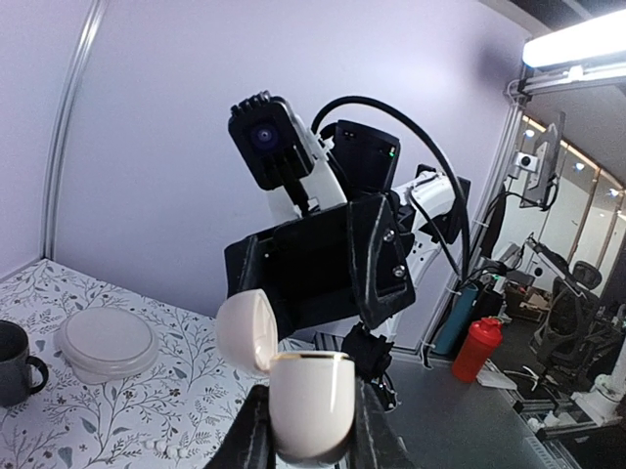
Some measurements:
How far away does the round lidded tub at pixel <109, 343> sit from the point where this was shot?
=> The distance from the camera to the round lidded tub at pixel <109, 343> is 46.1 centimetres.
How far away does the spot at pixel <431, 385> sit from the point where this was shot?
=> The distance from the camera to the spot at pixel <431, 385> is 68.6 centimetres.
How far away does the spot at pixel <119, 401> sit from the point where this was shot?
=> The distance from the camera to the spot at pixel <119, 401> is 39.0 centimetres.
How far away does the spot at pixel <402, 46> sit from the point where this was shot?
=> The distance from the camera to the spot at pixel <402, 46> is 63.7 centimetres.
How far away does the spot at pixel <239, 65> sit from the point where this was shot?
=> The distance from the camera to the spot at pixel <239, 65> is 63.1 centimetres.
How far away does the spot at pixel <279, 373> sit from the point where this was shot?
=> The distance from the camera to the spot at pixel <279, 373> is 7.3 centimetres.
